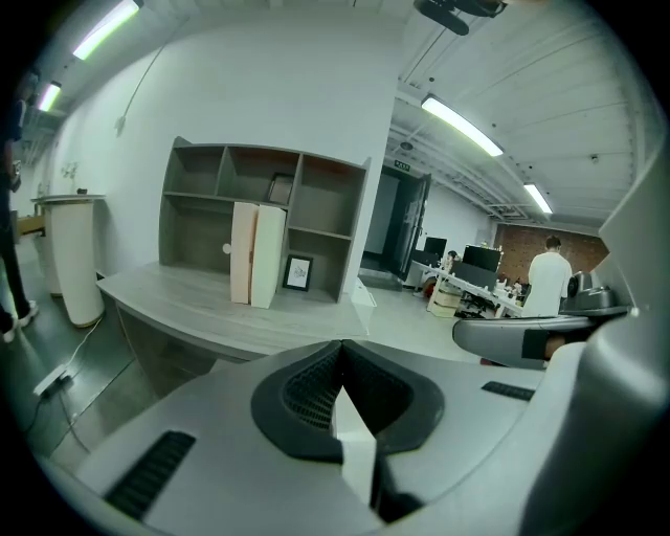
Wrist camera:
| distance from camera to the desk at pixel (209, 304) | 417 mm |
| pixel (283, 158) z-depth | 550 mm |
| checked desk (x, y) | Not in the image |
